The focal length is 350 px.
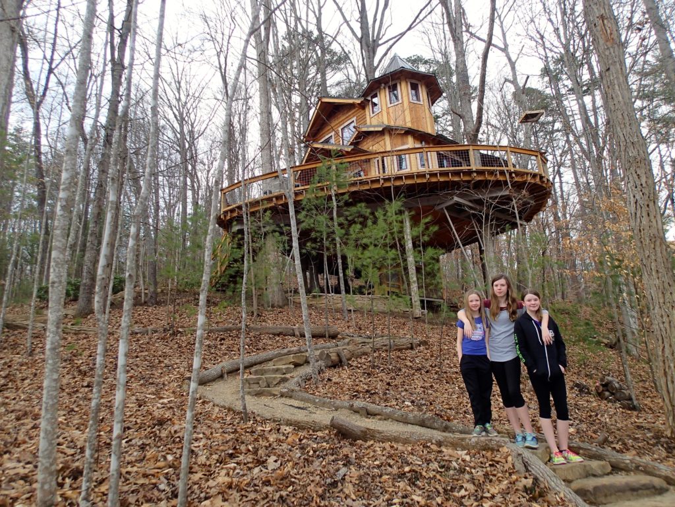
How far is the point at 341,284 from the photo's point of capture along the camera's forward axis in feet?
34.3

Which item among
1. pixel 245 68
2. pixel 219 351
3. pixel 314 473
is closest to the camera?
pixel 314 473

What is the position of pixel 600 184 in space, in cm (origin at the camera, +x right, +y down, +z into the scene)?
(802, -210, 1066)

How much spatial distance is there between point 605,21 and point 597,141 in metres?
7.50

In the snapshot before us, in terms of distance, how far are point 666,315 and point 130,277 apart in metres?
6.18

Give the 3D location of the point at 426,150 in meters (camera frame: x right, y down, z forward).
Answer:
(3.01, -3.51, 11.87)

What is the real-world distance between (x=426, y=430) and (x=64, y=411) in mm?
4824

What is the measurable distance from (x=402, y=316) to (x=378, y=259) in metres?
6.30

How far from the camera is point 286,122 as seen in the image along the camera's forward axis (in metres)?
6.24

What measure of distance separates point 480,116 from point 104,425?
40.0 feet

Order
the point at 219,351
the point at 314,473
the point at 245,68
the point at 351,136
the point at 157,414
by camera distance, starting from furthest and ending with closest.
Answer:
the point at 351,136 → the point at 219,351 → the point at 245,68 → the point at 157,414 → the point at 314,473

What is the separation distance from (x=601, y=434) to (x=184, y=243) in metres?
10.0

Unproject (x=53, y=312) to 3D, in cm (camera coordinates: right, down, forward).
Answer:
(-197, 41, 242)

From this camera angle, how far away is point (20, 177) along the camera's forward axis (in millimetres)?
8852

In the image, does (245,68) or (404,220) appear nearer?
(245,68)

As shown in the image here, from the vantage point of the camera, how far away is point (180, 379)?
256 inches

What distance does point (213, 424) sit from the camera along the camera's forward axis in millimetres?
4652

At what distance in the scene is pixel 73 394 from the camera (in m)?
5.46

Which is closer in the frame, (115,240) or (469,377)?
(469,377)

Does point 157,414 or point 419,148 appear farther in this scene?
point 419,148

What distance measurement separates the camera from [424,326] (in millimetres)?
12602

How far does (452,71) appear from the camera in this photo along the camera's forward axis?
23.2 metres

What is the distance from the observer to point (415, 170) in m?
11.7
